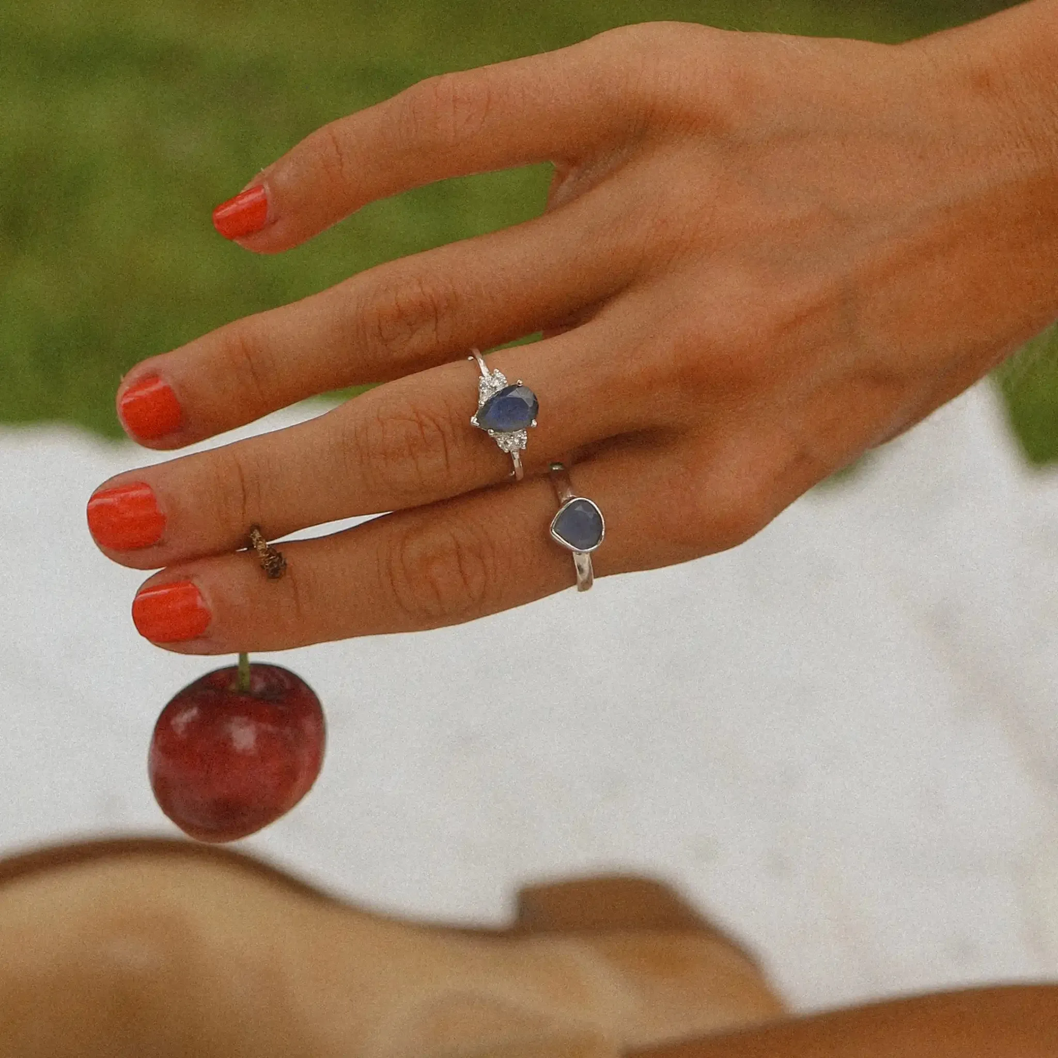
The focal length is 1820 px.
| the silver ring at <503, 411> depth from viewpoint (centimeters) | 24.4 |
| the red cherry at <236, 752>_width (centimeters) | 2.7 |
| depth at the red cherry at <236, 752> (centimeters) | 25.4 |
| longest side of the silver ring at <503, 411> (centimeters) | 1.8 |
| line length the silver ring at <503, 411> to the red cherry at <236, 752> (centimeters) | 6.1 |
